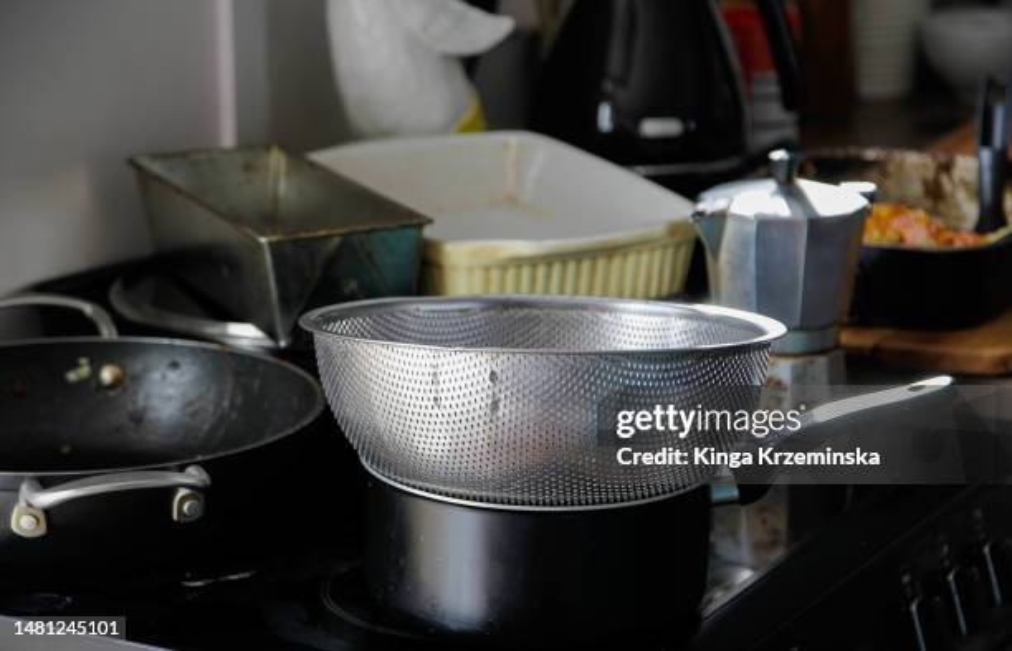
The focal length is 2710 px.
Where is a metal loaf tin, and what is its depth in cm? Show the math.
Position in the image: (276, 233)
Opposite edges: (144, 200), (419, 266)
Span in pixels = sqrt((419 - 144)^2 + (266 - 200)^2) = 283 px
Real span ≈ 17.7 cm
Distance = focal length * real span / span in pixels = 2710 * 17.7 / 283 = 169.5 cm
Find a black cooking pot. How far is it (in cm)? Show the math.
Position in the image: (576, 551)
Opposite edges: (382, 605), (943, 402)
Span in pixels = sqrt((943 - 382)^2 + (605 - 402)^2) = 597 px
Real span ≈ 30.3 cm
Distance = focal length * real span / span in pixels = 2710 * 30.3 / 597 = 137.5 cm
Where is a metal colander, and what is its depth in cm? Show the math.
Position in the image: (529, 392)
Opposite edges: (328, 395), (761, 382)
Span in pixels = sqrt((761 - 328)^2 + (395 - 382)^2) = 433 px
Real span ≈ 21.7 cm
Distance = focal length * real span / span in pixels = 2710 * 21.7 / 433 = 135.8 cm
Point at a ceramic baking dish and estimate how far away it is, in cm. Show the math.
Position in the image: (526, 215)
Opposite edges: (311, 156), (688, 255)
Span in pixels = sqrt((688 - 311)^2 + (255 - 156)^2) = 390 px
Real span ≈ 27.2 cm
Distance = focal length * real span / span in pixels = 2710 * 27.2 / 390 = 189.0 cm
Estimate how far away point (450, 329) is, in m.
1.47
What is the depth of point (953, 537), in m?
1.65
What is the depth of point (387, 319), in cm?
145.1
